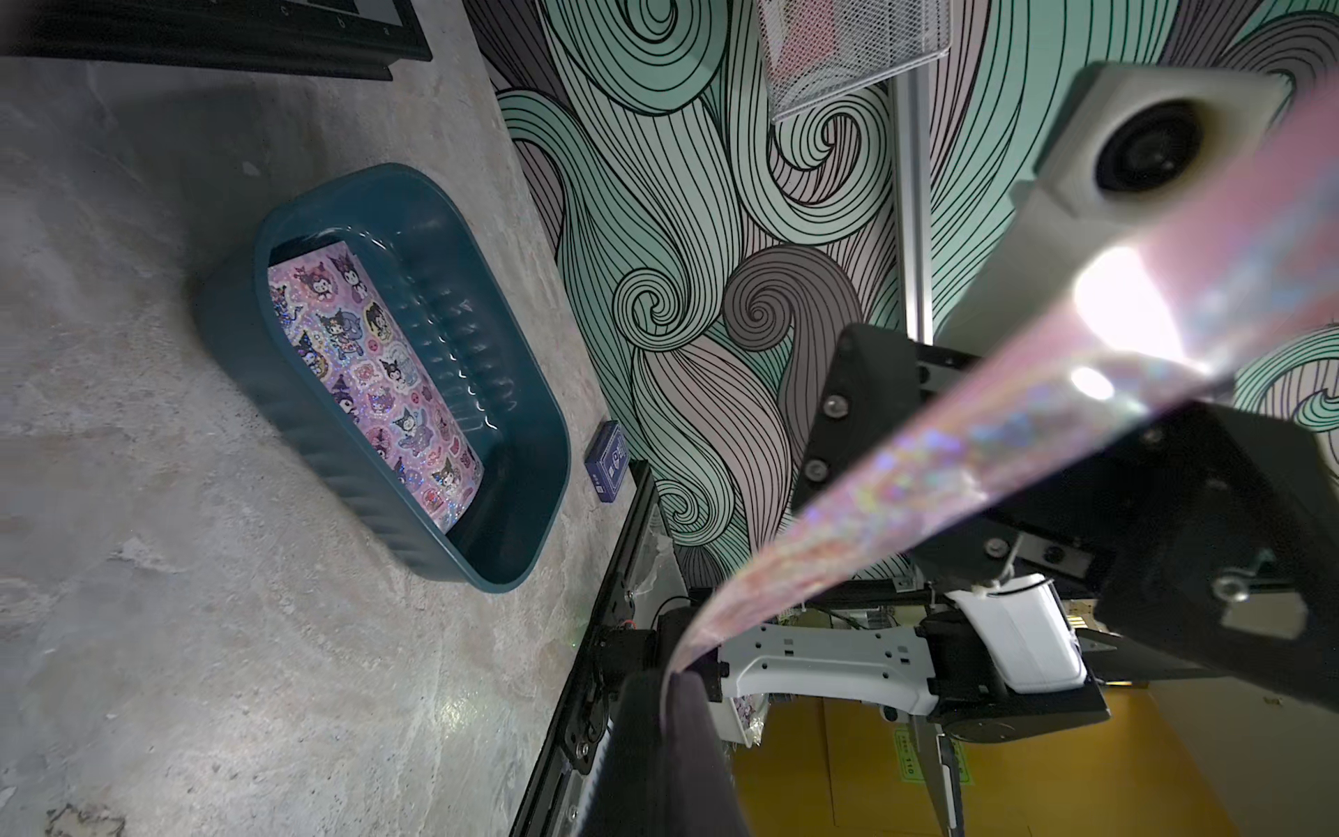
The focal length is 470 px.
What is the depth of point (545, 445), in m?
0.413
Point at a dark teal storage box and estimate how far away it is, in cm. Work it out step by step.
Location: (383, 207)
Endpoints: (275, 210), (547, 532)
Apparent size = √((547 − 275)² + (532 − 210)²) = 422 px
Actual size ≈ 24.5 cm
Depth = focal length × actual size ÷ apparent size = 470 × 24.5 ÷ 422 = 27.3 cm
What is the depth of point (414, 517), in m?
0.256
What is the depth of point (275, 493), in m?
0.248
